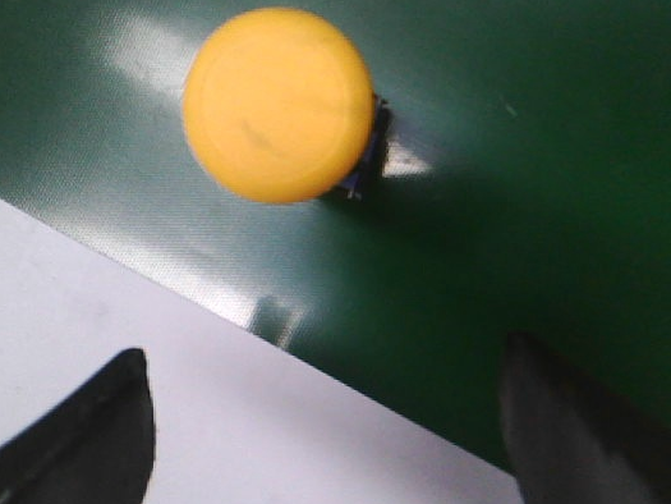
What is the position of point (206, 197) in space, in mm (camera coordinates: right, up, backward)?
(-40, 17, -195)

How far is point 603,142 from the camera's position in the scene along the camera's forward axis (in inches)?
7.18

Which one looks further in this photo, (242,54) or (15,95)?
(15,95)

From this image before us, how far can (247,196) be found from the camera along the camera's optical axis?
0.108 meters

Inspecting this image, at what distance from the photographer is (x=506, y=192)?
7.34 inches

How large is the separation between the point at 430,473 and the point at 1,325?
0.648ft

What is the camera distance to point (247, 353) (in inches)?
10.72

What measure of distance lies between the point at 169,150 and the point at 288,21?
0.342ft

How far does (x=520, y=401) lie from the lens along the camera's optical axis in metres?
0.107

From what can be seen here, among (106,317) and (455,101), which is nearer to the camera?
(455,101)

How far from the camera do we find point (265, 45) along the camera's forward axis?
0.328 ft

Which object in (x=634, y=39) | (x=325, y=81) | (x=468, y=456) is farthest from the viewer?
(x=468, y=456)

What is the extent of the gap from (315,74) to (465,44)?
99 millimetres

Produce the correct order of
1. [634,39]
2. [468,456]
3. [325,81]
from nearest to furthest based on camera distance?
[325,81]
[634,39]
[468,456]

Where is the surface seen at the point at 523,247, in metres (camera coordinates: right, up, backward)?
(0.055, 0.001, -0.188)

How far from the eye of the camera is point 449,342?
19.2 centimetres

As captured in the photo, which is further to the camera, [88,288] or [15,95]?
[88,288]

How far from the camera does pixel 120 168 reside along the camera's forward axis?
19.7cm

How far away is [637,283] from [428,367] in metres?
0.065

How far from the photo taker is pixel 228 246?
196 millimetres

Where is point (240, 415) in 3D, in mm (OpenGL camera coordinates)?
(-41, -70, -275)

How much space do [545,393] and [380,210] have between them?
102mm
